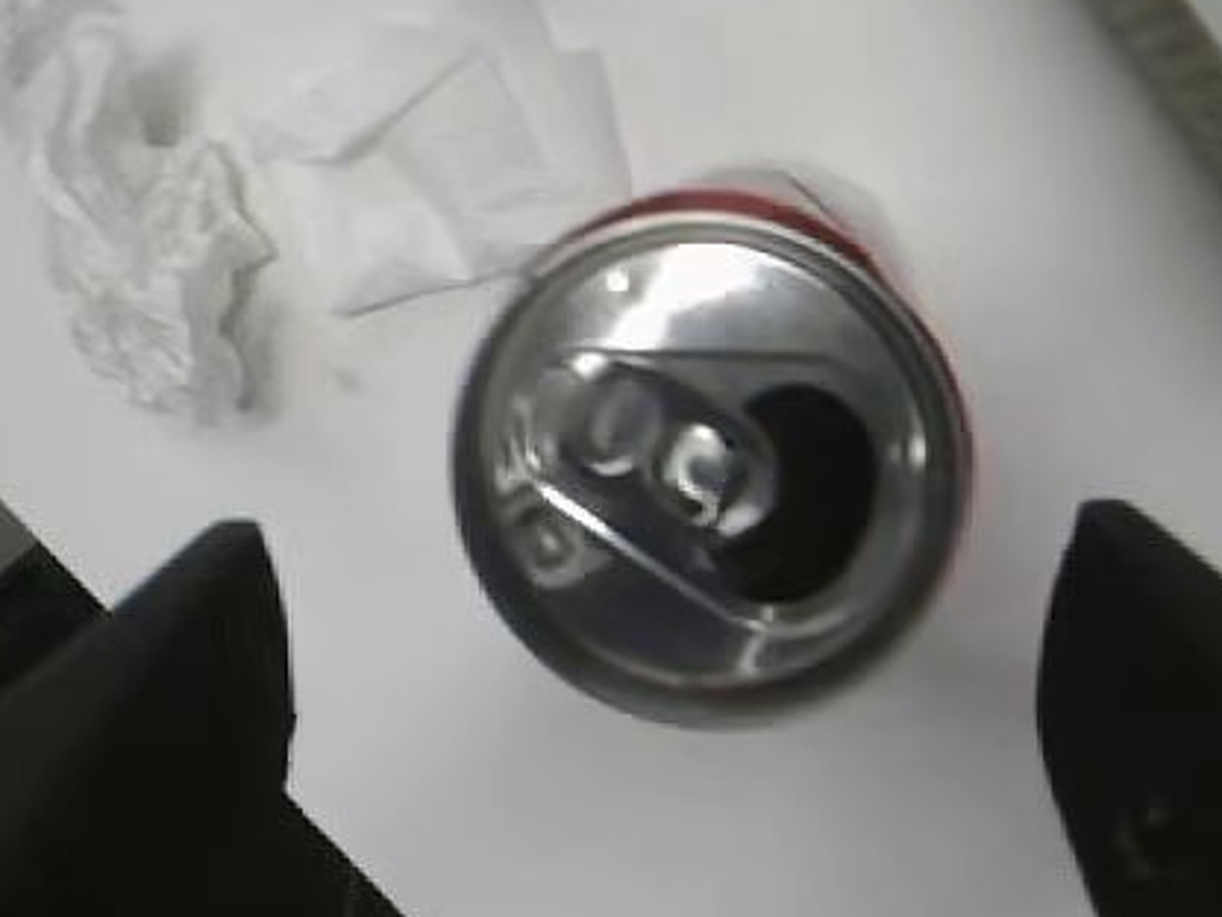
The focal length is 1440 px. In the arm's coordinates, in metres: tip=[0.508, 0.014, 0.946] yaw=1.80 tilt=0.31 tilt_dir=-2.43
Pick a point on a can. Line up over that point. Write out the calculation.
Can: pixel (715, 445)
Going straight down, the gripper lands at: (705, 539)
Error right in the picture: about 0.001 m
Error up in the picture: about 0.010 m
Picture right, in the arm's axes = (cos(yaw), sin(yaw)) = (cos(1.80), sin(1.80)) = (-0.227, 0.974)
Picture up, in the arm's axes = (-sin(yaw), cos(yaw)) = (-0.974, -0.227)
Move = error right * picture right + error up * picture up = 0.001 * (-0.227, 0.974) + 0.010 * (-0.974, -0.227) = (-0.010, -0.001) m
Target = tip + move = (0.508, 0.014) + (-0.010, -0.001) = (0.498, 0.013) m
Length of the move = sqrt((-0.010)^2 + (-0.001)^2) = 0.010 m
Already lined up (within 0.02 m)? 0.010 < 0.02, so yes
